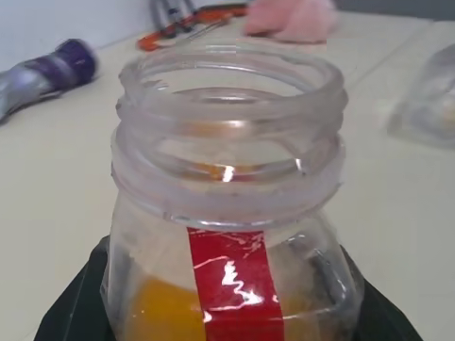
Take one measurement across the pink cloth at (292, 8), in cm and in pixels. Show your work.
True size ≈ 13.0 cm
Edges: (250, 4), (335, 13)
Size in pixels = √((335 - 250)² + (13 - 4)²) = 85 px
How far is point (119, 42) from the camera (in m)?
0.63
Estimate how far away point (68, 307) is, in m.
0.07
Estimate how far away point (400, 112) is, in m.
0.34
